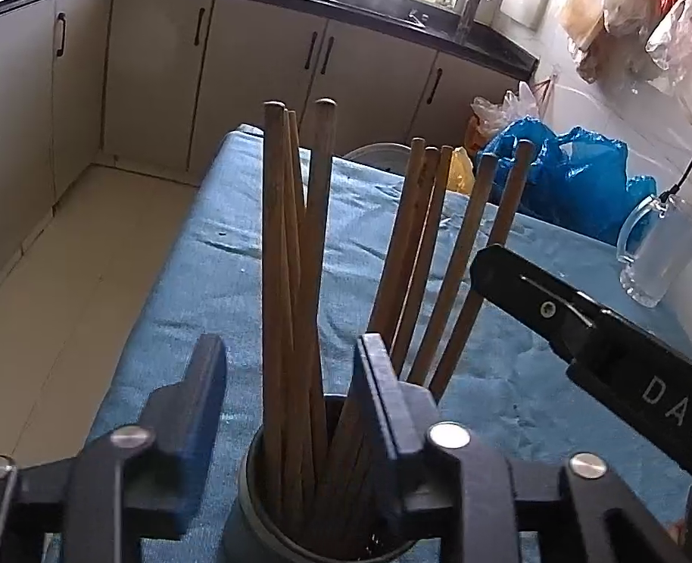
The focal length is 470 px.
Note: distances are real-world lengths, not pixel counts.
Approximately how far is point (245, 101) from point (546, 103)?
98.3cm

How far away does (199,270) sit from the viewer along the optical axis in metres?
0.37

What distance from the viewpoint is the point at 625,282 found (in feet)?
2.02

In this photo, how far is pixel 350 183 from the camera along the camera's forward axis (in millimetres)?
558

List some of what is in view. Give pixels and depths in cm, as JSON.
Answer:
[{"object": "grey metal holder", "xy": [288, 547], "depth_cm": 15.0}, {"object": "wooden chopsticks", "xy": [288, 295], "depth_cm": 16.0}]

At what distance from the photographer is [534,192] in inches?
34.04

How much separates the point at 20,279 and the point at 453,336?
131.3cm

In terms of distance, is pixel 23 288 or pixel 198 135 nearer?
pixel 23 288

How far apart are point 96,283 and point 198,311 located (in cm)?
103.0

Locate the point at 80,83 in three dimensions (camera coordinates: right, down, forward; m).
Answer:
(-0.824, -0.607, 1.187)

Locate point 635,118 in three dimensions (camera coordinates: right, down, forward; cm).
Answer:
(68.6, -34.8, 88.2)

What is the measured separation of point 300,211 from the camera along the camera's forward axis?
156 mm

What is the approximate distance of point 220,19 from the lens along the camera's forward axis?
1.26 m

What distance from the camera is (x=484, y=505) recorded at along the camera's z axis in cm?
6.5

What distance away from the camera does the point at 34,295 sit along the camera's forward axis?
1069 millimetres

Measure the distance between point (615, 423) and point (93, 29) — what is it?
5.139 ft

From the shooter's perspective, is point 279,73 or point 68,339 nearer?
point 68,339

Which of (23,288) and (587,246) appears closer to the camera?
(587,246)
